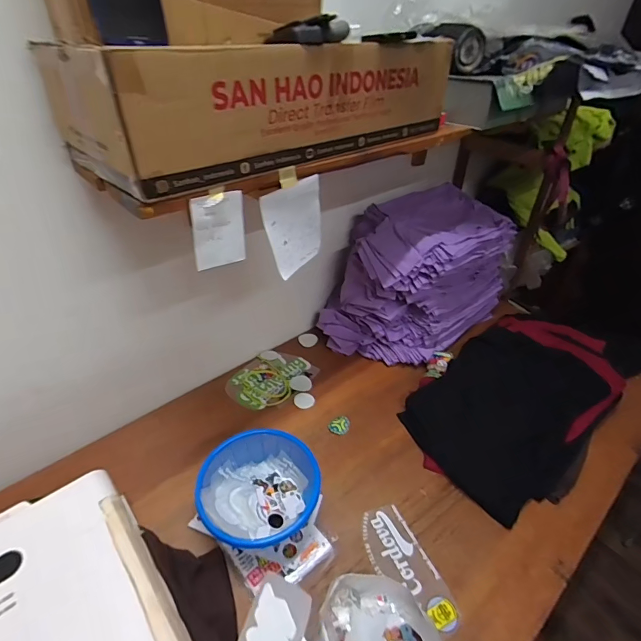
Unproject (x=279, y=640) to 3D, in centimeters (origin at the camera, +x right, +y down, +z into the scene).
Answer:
(-4.0, 31.9, 39.2)

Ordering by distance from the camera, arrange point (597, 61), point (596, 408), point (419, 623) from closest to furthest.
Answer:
point (419, 623), point (597, 61), point (596, 408)

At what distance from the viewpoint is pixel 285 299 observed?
1.250 meters

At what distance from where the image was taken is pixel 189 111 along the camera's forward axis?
1.521 feet

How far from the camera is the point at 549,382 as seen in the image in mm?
1105

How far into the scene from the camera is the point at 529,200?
142.2 centimetres

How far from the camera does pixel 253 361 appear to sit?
119.8cm

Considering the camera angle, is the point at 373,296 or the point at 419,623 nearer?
the point at 419,623

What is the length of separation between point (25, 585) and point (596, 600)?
70.47 inches

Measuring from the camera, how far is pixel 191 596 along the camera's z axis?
70.0 cm

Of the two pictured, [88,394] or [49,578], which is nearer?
[49,578]

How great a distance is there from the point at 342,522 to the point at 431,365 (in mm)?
522

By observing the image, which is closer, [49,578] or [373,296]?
[49,578]

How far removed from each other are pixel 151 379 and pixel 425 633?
838 millimetres

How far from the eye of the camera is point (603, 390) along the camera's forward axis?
1.062m

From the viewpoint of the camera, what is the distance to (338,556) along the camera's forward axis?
791 millimetres

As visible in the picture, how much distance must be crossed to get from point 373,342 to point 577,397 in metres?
0.562

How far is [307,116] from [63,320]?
702mm

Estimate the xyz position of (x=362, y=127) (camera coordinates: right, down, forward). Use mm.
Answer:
(71, -325, 662)

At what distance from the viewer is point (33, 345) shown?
84.8 centimetres

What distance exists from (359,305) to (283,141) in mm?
658

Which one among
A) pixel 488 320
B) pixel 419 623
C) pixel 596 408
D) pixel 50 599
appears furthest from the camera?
pixel 488 320

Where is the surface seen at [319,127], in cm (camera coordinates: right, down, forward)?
(-0.2, -29.3, 59.6)
